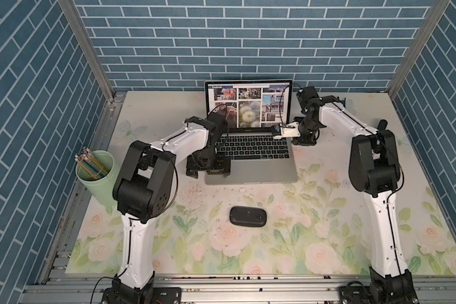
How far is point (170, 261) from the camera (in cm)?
82.2
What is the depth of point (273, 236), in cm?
86.6
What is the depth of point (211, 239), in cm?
85.8
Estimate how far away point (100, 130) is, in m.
1.173
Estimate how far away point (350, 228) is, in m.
0.881
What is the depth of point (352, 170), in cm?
66.4
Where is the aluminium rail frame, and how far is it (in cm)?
(292, 300), 77.0 cm
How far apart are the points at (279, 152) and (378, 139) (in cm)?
41.1
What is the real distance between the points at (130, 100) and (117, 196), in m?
0.747
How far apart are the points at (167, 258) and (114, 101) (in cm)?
70.2
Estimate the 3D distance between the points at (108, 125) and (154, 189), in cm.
71.9
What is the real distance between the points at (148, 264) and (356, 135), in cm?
54.3
